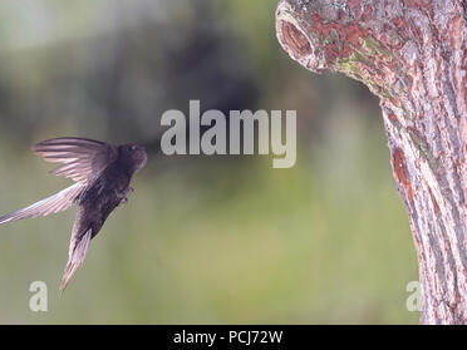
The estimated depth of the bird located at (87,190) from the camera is 92cm.
